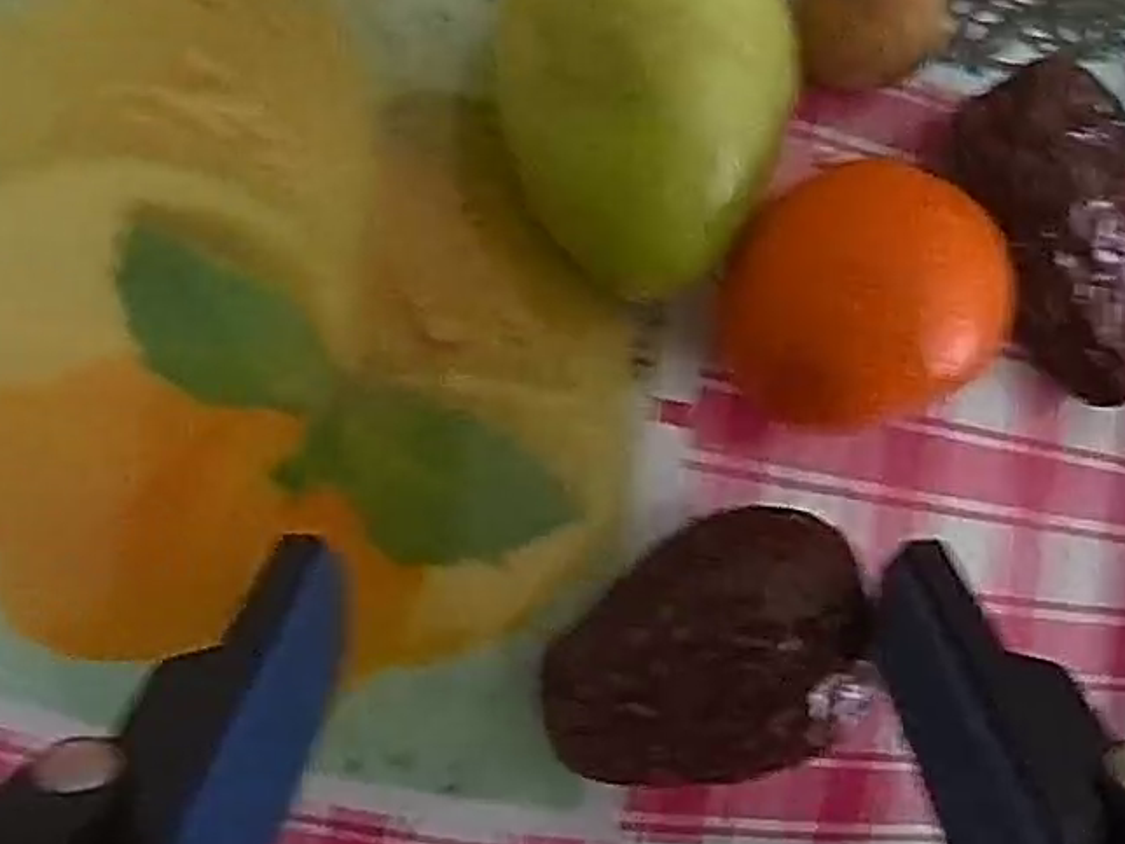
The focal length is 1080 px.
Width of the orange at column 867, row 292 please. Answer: ~3.8 centimetres
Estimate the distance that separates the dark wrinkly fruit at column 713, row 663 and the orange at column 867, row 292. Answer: ~4.6 centimetres
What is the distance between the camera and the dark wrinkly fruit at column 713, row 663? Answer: ~11.6 centimetres
